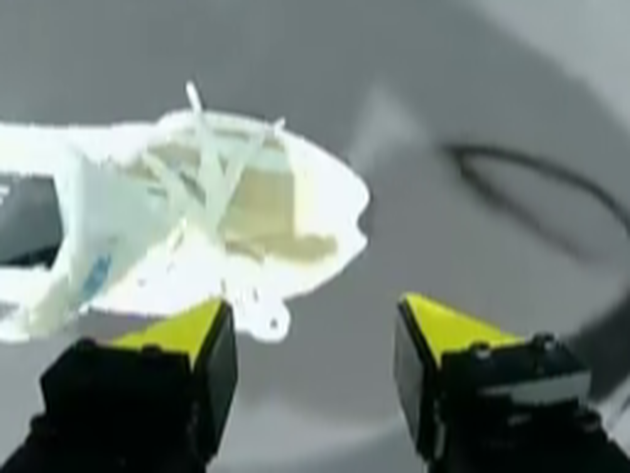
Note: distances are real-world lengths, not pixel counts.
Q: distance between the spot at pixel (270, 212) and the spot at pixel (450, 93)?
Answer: I'd say 14.6 cm.
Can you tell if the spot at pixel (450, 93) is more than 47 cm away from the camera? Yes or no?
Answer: no
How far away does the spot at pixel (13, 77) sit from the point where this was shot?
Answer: I'd estimate 25.7 cm.
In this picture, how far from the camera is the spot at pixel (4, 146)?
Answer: About 22.0 cm from the camera.
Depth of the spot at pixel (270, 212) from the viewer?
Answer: I'd say 25.9 cm.
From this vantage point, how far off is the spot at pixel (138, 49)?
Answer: Its depth is about 27.0 cm.
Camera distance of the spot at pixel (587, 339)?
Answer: It's about 39.4 cm away.
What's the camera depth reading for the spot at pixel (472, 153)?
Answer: Maybe 33.0 cm.
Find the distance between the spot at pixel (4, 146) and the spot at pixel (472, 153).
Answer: About 27.9 cm.
